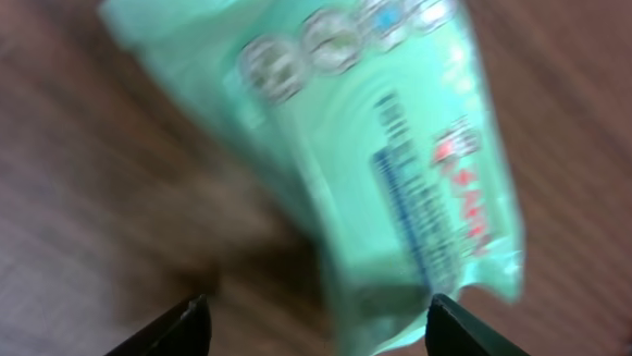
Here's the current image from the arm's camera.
A string stretched from the point at (345, 167) to the point at (168, 132) would measure five centimetres.
Depth-wise, of the point at (404, 260) and the point at (624, 176), the nearer is the point at (404, 260).
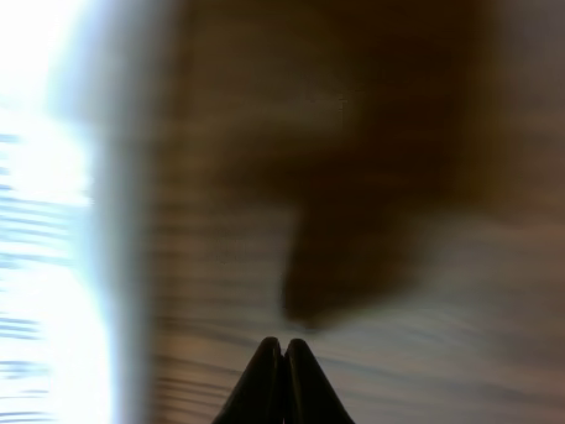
A string stretched from the point at (109, 50) to the point at (148, 52) would measure one centimetre.
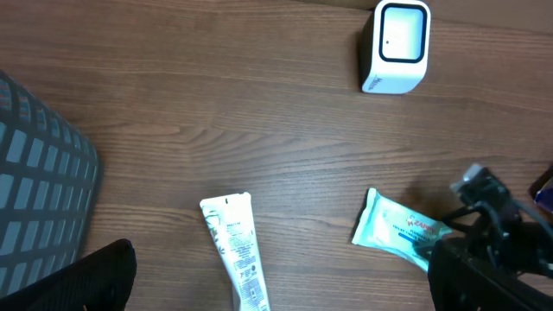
A string stretched from the point at (194, 99) to the point at (267, 261) would measure twenty-seven centimetres.
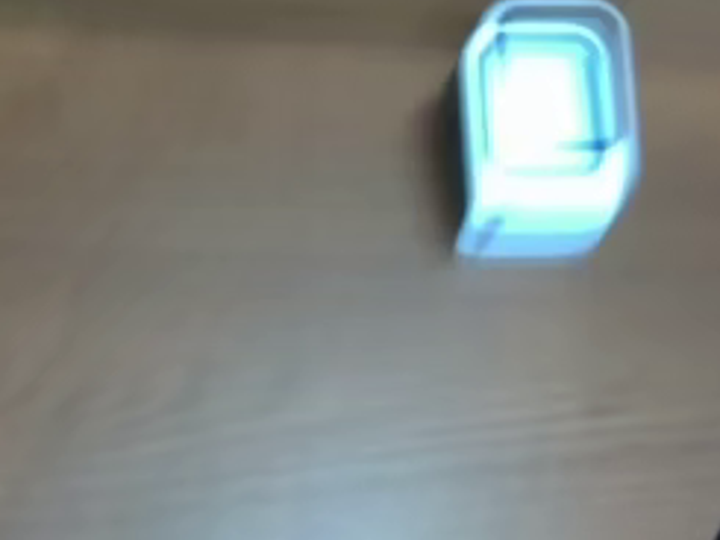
A string stretched from the point at (77, 523) to the point at (404, 380) would measure twenty centimetres.
